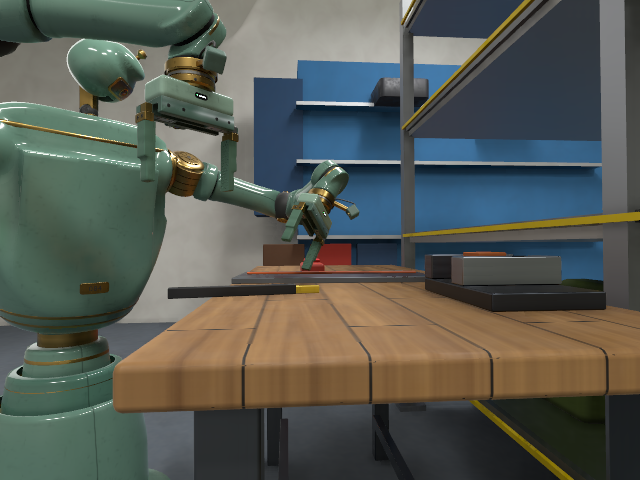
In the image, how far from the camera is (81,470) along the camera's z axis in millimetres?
852

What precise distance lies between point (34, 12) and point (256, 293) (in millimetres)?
500

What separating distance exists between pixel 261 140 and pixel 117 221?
3343mm

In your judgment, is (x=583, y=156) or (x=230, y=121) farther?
(x=583, y=156)

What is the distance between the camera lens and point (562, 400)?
1.272 metres

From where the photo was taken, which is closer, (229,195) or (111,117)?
(229,195)

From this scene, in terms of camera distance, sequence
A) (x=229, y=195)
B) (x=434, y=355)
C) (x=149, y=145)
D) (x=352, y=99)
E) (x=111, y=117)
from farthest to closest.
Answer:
(x=111, y=117) > (x=352, y=99) > (x=229, y=195) > (x=149, y=145) > (x=434, y=355)

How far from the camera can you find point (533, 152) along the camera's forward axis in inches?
172.08

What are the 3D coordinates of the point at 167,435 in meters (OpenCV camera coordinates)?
(-0.715, 0.916, 1.896)

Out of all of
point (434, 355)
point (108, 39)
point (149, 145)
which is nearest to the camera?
point (434, 355)

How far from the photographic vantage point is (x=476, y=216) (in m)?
4.310

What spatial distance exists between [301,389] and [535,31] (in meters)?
1.232

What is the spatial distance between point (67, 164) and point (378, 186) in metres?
3.605

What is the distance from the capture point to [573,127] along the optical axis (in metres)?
2.057

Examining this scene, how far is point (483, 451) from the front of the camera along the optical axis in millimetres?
1734

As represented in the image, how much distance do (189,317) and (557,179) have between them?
4.815 meters

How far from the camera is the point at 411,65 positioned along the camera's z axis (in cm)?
221.8

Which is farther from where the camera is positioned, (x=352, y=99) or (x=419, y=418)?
(x=352, y=99)

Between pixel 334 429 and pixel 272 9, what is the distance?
4.721 m

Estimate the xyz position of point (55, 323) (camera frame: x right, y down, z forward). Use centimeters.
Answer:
(-56.1, 17.7, 85.8)

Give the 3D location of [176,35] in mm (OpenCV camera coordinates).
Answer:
(-187, -266, 527)

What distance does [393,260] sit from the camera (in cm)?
418.1

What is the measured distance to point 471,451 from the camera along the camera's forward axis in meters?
1.735
